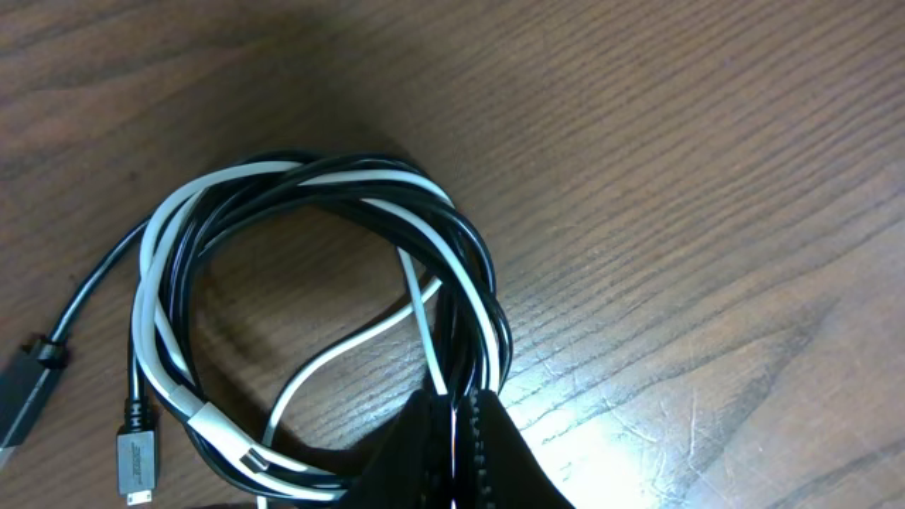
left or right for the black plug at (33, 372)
Left.

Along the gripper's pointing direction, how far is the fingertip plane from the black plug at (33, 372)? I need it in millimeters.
39 millimeters.

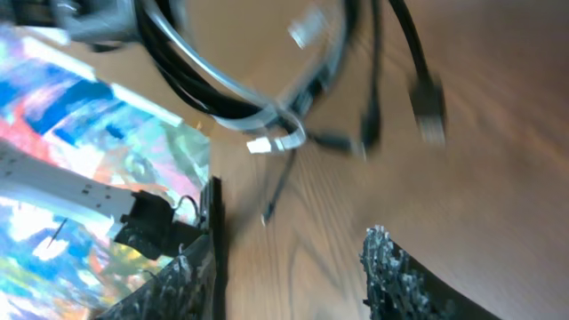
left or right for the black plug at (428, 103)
Right.

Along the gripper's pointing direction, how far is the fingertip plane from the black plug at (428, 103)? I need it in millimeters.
209 millimeters.

